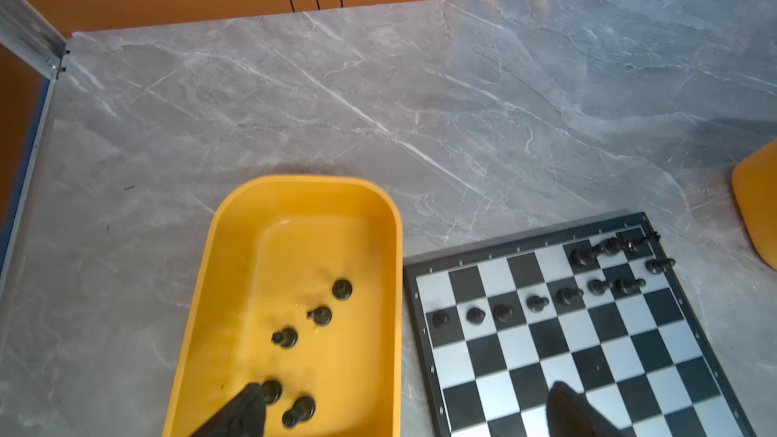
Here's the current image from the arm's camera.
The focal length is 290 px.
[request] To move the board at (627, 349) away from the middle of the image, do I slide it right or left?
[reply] Right.
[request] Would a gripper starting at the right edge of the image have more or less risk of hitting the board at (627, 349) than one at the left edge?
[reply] More.
